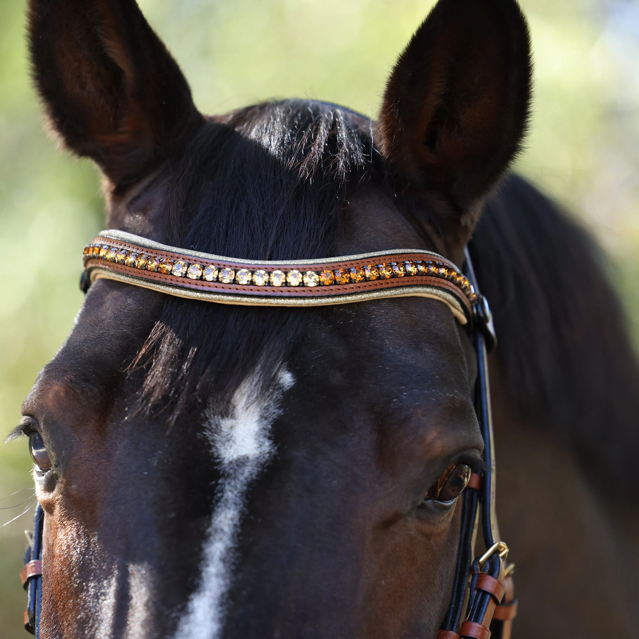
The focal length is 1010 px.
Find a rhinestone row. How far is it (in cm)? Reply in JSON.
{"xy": [275, 276], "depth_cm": 67.6}
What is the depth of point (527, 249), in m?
0.967
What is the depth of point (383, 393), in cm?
65.5
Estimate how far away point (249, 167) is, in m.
0.733
